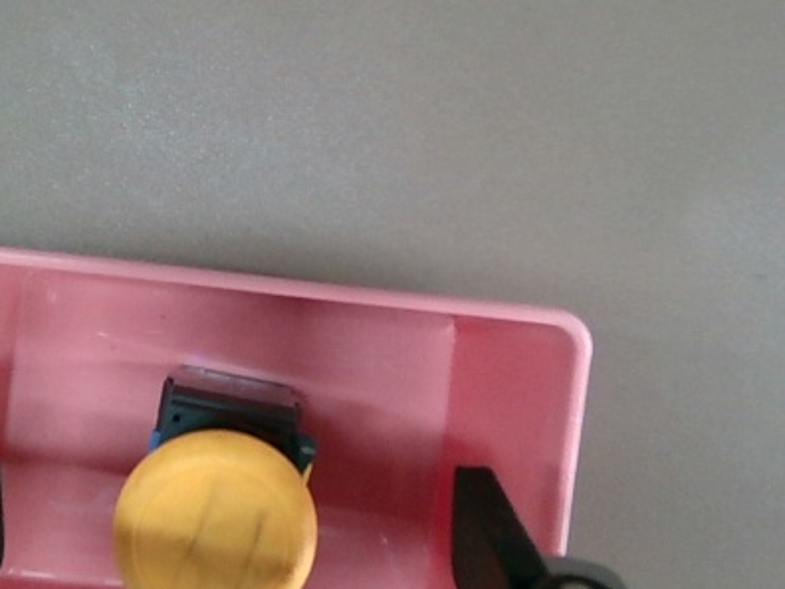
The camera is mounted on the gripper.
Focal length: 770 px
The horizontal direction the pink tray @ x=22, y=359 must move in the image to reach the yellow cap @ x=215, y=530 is right.
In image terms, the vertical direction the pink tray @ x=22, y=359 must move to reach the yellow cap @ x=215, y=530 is down.
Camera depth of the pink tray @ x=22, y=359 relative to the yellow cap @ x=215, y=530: farther.
